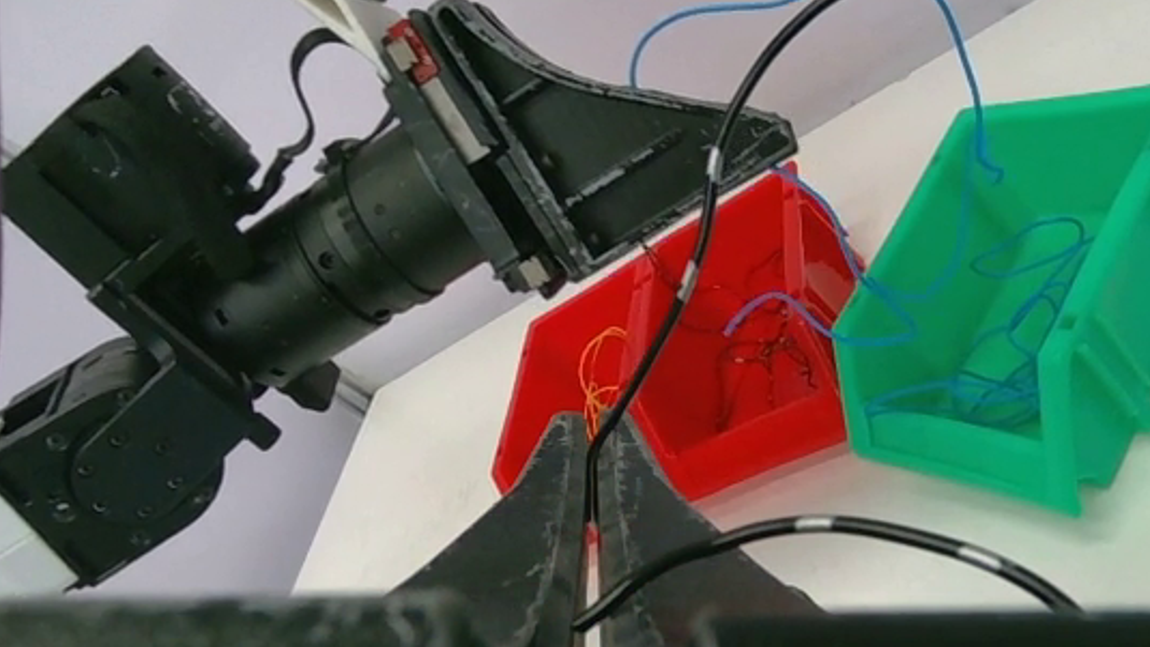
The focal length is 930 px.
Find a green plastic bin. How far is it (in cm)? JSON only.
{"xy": [1019, 323], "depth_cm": 46.5}
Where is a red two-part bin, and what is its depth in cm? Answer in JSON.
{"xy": [723, 387], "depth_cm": 60.5}
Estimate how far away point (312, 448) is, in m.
1.06
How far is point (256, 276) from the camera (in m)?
0.32
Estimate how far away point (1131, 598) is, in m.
0.35
